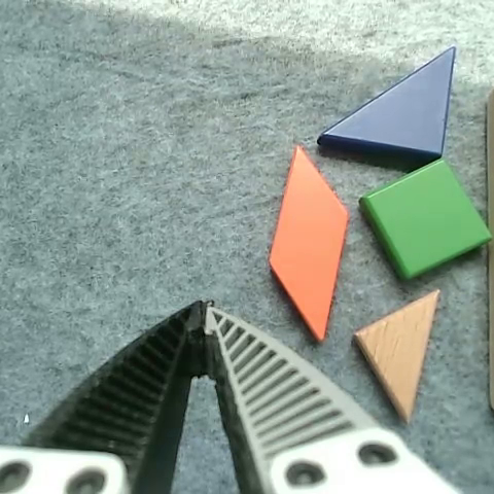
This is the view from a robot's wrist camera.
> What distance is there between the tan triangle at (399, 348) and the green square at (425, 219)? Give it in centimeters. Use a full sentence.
The green square at (425, 219) lies at a distance from the tan triangle at (399, 348) of about 4.8cm.
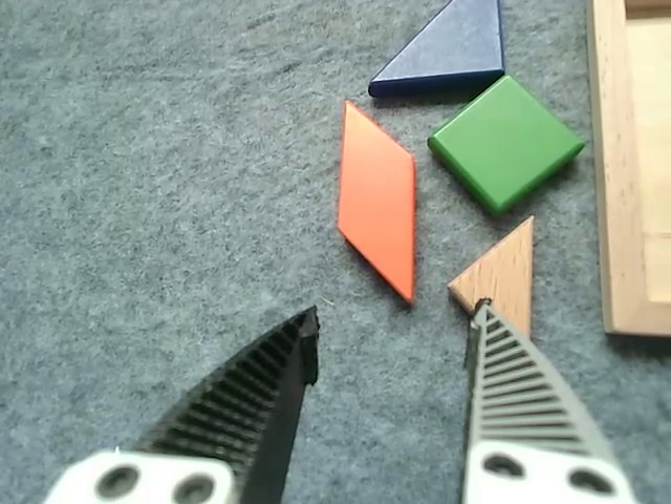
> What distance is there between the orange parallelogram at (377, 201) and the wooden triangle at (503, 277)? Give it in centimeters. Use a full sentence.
The wooden triangle at (503, 277) lies at a distance from the orange parallelogram at (377, 201) of about 4.7cm.
